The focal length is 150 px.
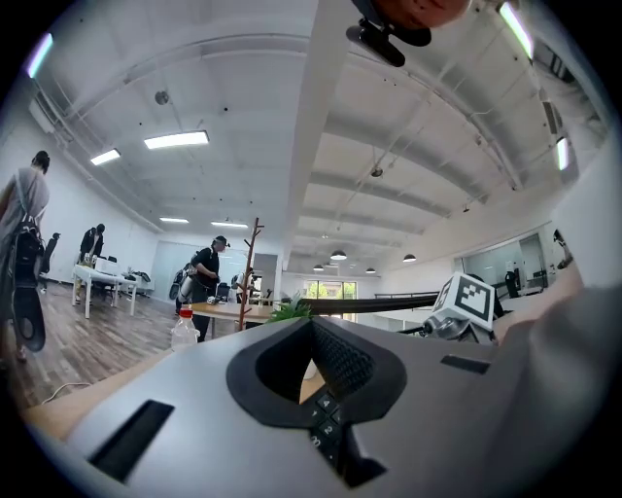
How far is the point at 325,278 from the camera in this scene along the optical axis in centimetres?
640.8

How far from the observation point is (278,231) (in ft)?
20.062

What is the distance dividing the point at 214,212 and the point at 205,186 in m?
1.754

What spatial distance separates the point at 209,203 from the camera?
4.764m

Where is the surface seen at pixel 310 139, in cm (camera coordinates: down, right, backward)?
(-86.4, 0.3, -101.0)

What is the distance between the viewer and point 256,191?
420.2 centimetres

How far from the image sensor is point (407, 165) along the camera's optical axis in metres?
2.887

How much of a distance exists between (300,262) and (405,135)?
18.825 feet

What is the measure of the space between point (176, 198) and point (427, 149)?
25.556 feet

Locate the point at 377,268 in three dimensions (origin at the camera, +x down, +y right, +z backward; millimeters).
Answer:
(1057, 3454, -7108)

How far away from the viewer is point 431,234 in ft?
17.483

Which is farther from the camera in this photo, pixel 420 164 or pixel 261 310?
pixel 420 164

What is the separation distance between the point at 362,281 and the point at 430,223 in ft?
13.084

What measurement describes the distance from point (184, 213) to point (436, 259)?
10.994 meters

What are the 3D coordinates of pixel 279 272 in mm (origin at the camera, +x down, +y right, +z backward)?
(984, -1234, -5782)

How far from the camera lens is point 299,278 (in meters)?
6.271

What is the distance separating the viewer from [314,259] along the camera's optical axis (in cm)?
672.0

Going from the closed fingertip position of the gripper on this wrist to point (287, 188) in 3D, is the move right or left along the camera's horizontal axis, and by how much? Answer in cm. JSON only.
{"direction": "left", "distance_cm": 67.4}

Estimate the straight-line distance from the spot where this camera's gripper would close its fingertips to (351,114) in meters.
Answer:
3.064

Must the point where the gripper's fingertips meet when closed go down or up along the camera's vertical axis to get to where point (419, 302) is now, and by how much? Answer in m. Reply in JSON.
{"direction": "down", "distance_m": 0.356}

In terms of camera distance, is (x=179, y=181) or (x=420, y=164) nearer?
(x=420, y=164)

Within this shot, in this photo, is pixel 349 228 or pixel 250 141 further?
pixel 349 228

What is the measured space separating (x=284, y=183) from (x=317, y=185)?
92.6 cm

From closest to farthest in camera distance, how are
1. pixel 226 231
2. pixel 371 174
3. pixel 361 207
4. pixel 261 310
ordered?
pixel 261 310 → pixel 371 174 → pixel 361 207 → pixel 226 231

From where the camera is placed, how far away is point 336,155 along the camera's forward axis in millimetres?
2962

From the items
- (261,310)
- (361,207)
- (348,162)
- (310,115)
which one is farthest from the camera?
(361,207)

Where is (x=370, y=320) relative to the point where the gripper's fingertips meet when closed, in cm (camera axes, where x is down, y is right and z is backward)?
(365.2, 309.9, -668.0)
